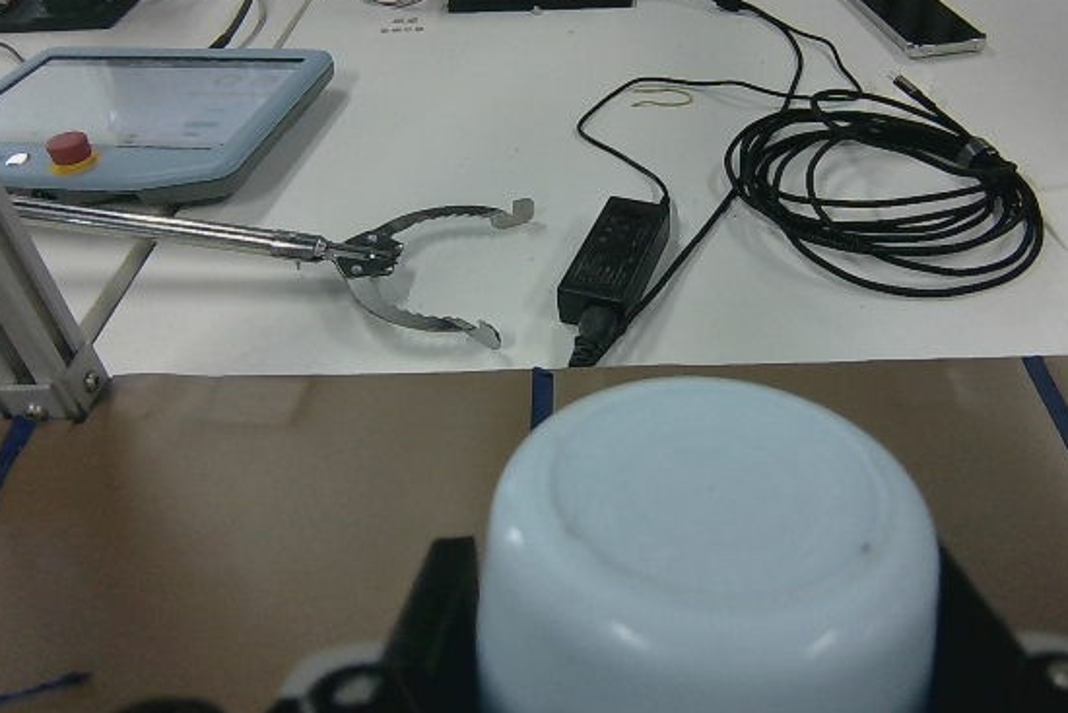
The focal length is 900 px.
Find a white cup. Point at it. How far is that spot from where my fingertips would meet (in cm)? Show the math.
Where the fingertips would meet: pixel (682, 575), depth ≈ 16.0 cm
White cup: pixel (709, 550), depth ≈ 11.3 cm
Forward = object depth − fingertip depth = 11.3 − 16.0 = -4.7 cm
Right of the fingertips ≈ 0.0 cm
Down from the fingertips ≈ -2.0 cm
Straight-line distance = √(forward² + right² + down²) = √((-4.7)² + 0.0² + (-2.0)²) = 5.1 cm
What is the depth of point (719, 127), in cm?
76.3
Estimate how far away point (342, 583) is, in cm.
35.6
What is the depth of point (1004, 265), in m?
0.61
